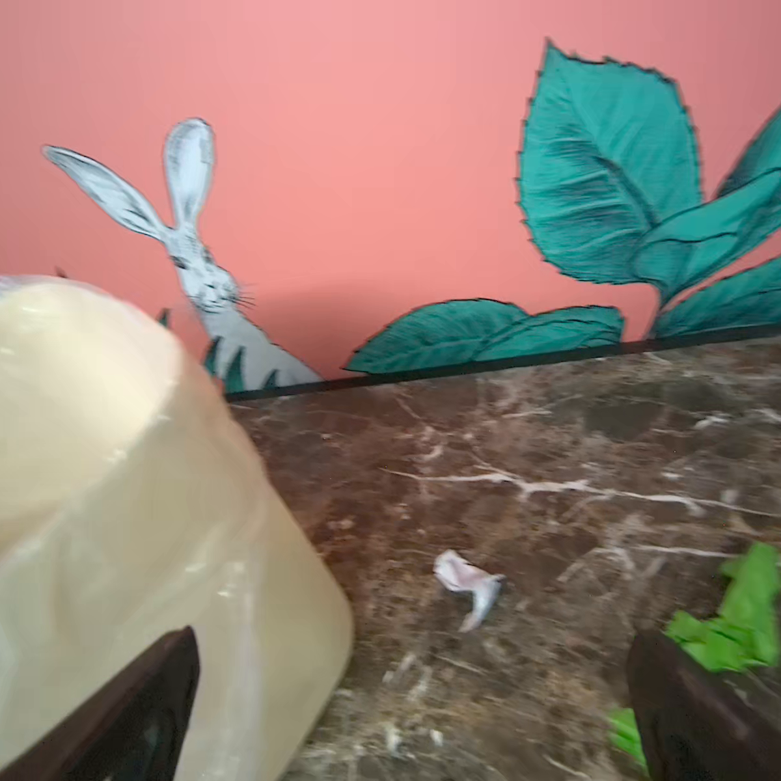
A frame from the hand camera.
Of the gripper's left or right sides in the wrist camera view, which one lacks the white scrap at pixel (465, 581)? left
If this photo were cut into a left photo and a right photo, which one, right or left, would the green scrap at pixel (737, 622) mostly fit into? right
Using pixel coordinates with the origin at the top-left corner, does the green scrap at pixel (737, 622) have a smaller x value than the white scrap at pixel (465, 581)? no
